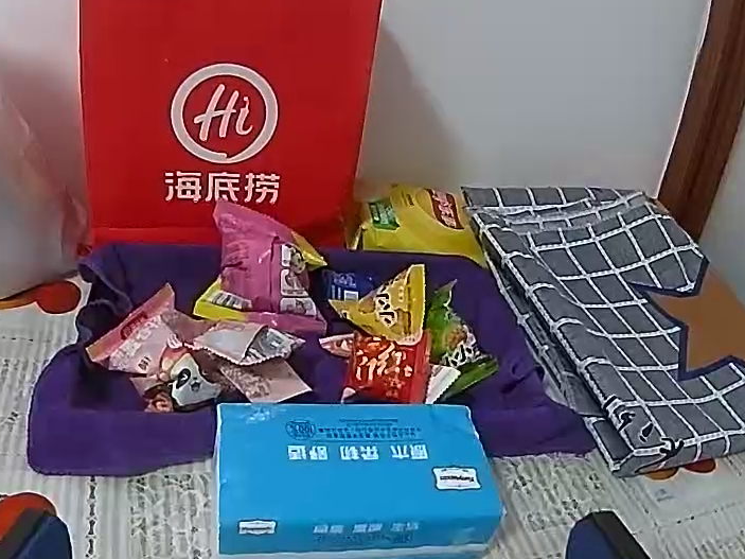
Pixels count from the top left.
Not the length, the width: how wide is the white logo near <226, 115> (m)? 0.084
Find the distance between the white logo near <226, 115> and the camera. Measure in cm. 49.2
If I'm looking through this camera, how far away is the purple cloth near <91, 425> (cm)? 38.1
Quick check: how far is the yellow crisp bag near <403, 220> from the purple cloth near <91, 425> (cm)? 35.9
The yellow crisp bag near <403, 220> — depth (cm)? 61.1
